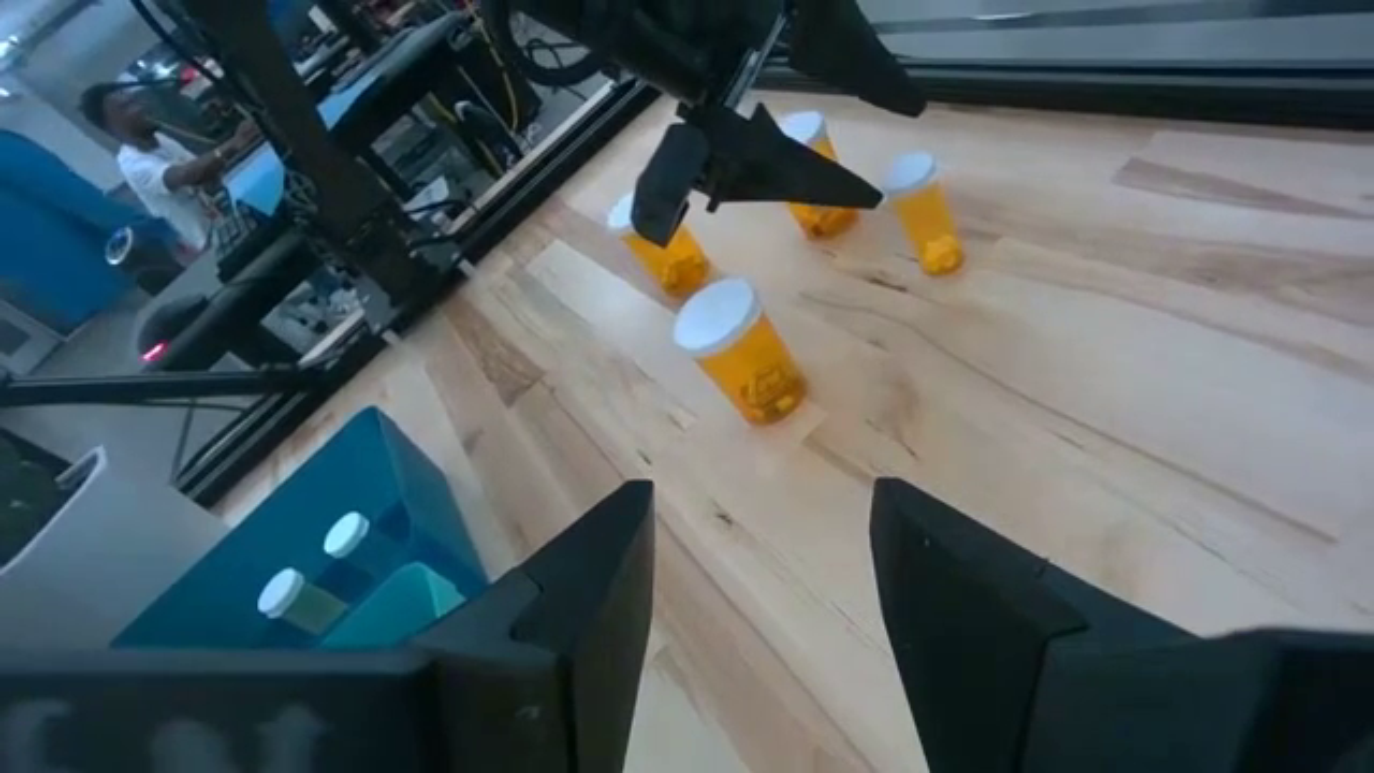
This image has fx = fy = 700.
Operator: With the gripper at the image centre, which of its sides is more likely to bump the white pot at (132,533), left or right?
Robot: Left.
Operator: In a per-half count of items, which half's total, left or right, does the white pot at (132,533) not add to?
Robot: Right.
